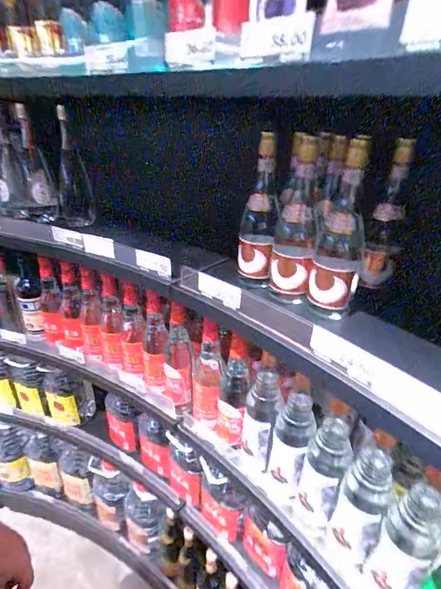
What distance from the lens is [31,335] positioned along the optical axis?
96.7 centimetres

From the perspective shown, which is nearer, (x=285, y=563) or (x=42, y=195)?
(x=285, y=563)

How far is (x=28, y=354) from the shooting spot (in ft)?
3.347

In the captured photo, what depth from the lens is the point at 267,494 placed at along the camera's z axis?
0.641 metres

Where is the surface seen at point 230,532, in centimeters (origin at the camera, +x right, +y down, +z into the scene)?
(2.3, 56.0, 81.6)

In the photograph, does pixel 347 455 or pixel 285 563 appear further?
pixel 285 563

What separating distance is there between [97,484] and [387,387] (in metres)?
1.066

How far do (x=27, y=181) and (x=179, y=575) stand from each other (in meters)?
1.171

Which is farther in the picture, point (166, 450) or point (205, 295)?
point (166, 450)

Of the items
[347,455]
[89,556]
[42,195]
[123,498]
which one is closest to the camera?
[347,455]

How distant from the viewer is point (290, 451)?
0.579 meters

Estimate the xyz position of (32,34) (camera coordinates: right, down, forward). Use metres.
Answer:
(-0.342, -0.471, 0.630)

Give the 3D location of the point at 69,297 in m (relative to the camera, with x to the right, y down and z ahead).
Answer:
(-0.386, 0.009, 0.886)

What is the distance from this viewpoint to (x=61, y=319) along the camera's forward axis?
0.904m

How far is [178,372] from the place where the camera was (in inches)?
29.55

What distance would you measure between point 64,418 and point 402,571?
96.5cm

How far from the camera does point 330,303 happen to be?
524 mm

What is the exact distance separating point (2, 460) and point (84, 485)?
12.87 inches

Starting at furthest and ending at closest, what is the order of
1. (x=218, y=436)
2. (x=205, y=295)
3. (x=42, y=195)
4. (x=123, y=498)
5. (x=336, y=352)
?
(x=123, y=498) > (x=42, y=195) > (x=218, y=436) > (x=205, y=295) > (x=336, y=352)

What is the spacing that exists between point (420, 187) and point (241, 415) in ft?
1.600

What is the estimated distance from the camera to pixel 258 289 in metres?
0.628

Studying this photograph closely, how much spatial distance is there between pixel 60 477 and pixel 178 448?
0.604m

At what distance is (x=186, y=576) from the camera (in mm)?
965
